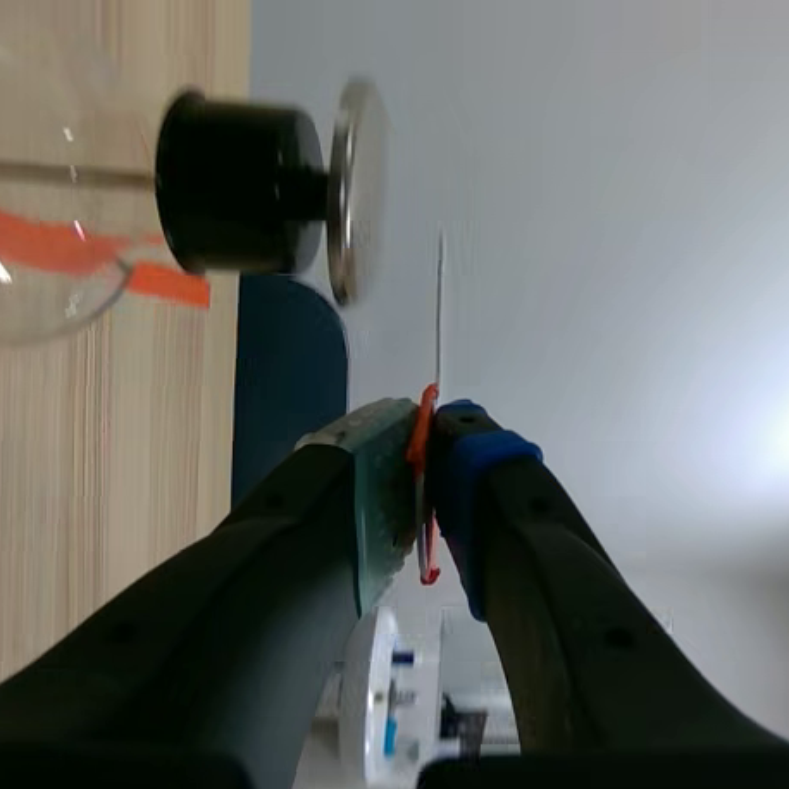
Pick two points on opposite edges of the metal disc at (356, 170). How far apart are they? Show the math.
True span ≈ 4.5 cm
Edges: (350, 302), (361, 80)
Span in pixels = √((361 − 350)² + (302 − 80)²) = 222 px
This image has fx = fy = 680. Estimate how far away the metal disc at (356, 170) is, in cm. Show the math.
Depth = focal length × true span ÷ span in pixels = 680 × 4.5 ÷ 222 = 13.8 cm
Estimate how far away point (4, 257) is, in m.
0.253
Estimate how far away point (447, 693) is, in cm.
268.6
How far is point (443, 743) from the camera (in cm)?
252.1
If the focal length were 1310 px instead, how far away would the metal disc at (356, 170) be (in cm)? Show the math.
Depth = focal length × true span ÷ span in pixels = 1310 × 4.5 ÷ 222 = 26.6 cm
